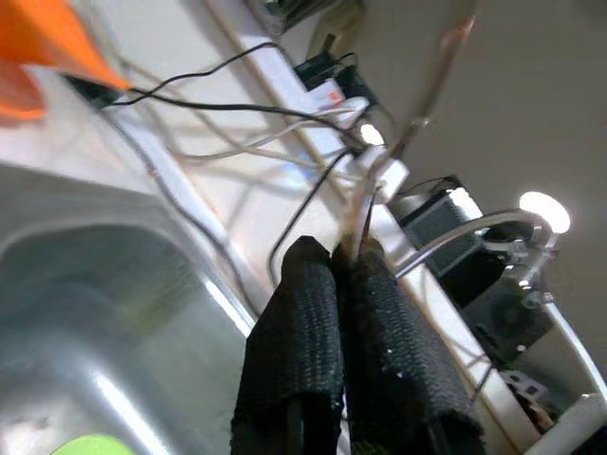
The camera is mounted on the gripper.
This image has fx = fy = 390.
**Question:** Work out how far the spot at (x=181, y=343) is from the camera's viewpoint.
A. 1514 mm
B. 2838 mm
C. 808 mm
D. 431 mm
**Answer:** D

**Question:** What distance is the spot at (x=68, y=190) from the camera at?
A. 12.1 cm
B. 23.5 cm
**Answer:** B

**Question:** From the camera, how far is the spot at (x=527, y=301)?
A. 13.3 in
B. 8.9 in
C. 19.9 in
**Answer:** A

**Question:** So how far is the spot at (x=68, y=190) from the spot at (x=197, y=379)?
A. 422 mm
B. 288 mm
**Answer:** B

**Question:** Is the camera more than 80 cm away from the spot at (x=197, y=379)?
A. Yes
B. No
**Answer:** B

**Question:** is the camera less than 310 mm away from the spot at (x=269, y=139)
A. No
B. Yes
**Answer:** A

